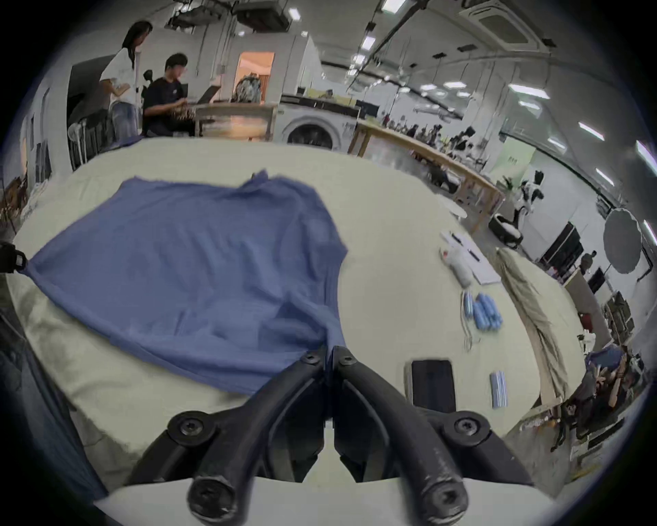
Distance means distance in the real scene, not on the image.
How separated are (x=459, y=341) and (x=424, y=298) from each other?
106 mm

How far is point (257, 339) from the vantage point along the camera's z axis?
0.199 meters

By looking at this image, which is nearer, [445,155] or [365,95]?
[445,155]

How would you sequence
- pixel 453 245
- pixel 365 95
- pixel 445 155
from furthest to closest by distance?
pixel 365 95
pixel 445 155
pixel 453 245

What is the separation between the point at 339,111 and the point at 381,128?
0.352m

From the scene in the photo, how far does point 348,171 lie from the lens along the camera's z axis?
2.330 ft

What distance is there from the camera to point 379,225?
466 mm

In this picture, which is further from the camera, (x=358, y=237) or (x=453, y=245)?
(x=453, y=245)

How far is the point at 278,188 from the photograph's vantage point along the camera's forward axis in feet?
1.342

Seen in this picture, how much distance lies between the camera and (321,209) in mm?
426

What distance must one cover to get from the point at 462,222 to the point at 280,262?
317.2 centimetres

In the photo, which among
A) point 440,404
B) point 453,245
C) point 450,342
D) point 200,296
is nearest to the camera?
point 440,404

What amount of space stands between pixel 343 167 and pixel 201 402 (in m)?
0.825

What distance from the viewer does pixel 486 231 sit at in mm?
2638

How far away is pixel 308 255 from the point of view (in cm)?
31.8

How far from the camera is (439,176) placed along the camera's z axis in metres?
3.351

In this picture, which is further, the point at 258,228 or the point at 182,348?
the point at 258,228

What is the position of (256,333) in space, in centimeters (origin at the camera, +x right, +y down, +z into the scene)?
(-8.4, 8.2, 20.8)

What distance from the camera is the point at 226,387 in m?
0.147

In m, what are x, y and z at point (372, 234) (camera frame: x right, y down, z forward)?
(0.100, -0.064, 0.431)

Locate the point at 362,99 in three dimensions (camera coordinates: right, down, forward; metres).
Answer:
(1.284, -6.096, 5.514)

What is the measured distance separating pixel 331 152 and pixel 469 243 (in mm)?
766

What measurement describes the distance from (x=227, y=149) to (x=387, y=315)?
2.797 feet
